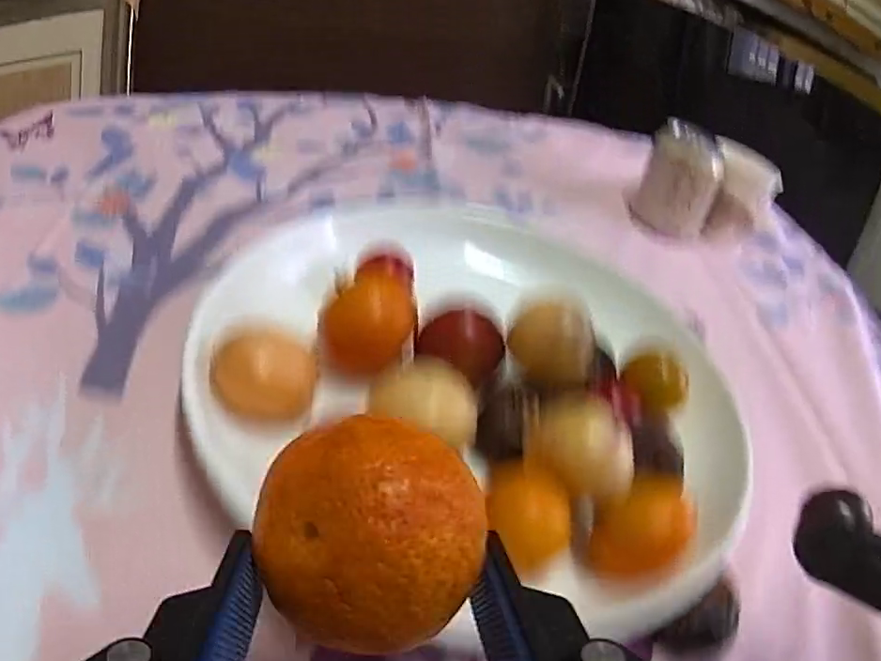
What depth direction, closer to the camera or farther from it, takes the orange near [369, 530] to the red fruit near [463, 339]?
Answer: farther
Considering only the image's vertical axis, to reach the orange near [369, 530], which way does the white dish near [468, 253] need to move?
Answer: down
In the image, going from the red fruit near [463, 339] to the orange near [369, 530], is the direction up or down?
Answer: down
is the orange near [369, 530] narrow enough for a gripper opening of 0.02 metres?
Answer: nope
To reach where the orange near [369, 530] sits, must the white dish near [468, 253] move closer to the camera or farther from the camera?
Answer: closer
